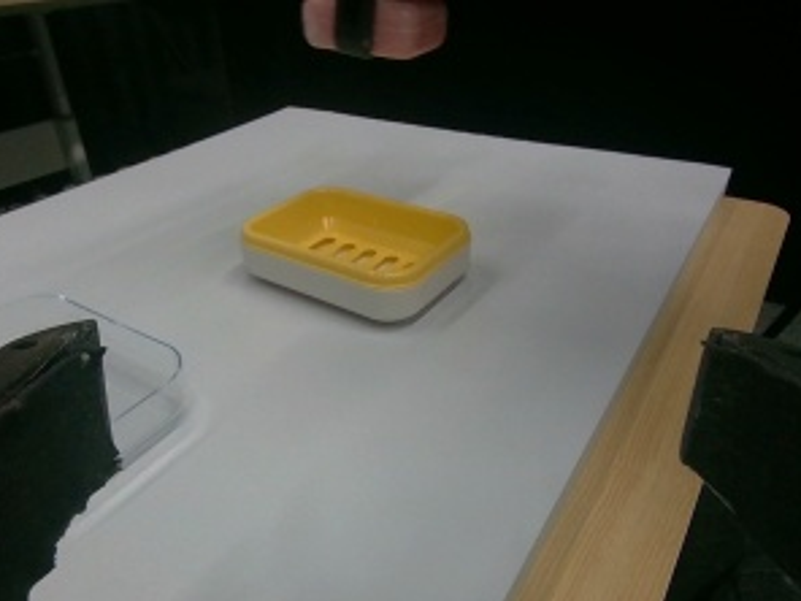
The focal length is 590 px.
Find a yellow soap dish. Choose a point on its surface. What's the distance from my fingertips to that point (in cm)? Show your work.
Where the fingertips would meet: pixel (394, 358), depth ≈ 11.2 cm
Yellow soap dish: pixel (366, 250), depth ≈ 39.2 cm
Forward = object depth - fingertip depth = 39.2 - 11.2 = 28.0 cm
Right of the fingertips ≈ 0.8 cm
Down from the fingertips ≈ -5.6 cm
Total distance = √(forward² + right² + down²) = √(28.0² + 0.8² + (-5.6)²) = 28.6 cm
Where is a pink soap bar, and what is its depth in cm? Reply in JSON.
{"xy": [393, 39], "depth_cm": 33.3}
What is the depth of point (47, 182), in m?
1.91
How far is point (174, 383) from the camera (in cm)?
30.1
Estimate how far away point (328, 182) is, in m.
0.53
